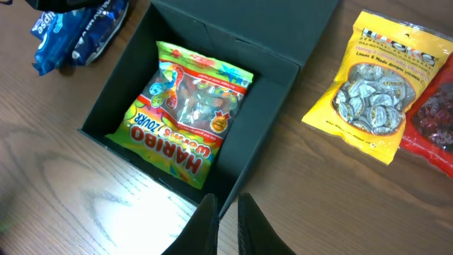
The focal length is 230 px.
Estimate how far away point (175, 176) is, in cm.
29.4
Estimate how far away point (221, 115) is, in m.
0.307
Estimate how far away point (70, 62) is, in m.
0.369
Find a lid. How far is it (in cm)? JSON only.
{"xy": [280, 25], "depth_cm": 26.1}
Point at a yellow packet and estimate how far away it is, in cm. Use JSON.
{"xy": [397, 53], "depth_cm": 27.1}
